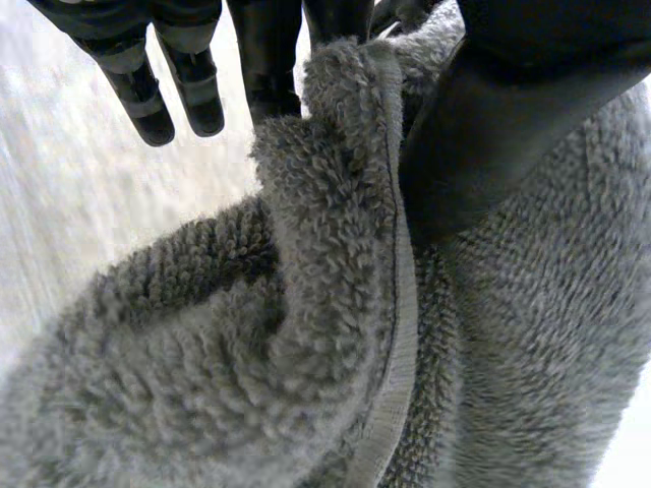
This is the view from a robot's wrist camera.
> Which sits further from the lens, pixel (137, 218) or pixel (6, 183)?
Pixel (137, 218).
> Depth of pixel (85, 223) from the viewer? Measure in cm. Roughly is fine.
58 cm.
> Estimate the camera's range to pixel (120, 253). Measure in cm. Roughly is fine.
61 cm.
